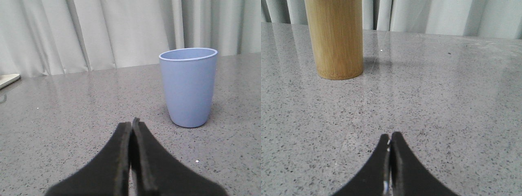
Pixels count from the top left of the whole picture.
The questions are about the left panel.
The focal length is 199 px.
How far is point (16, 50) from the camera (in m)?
0.657
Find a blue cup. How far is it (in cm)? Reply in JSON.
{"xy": [188, 86], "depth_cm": 26.1}
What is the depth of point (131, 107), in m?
0.386
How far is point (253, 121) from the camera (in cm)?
29.3
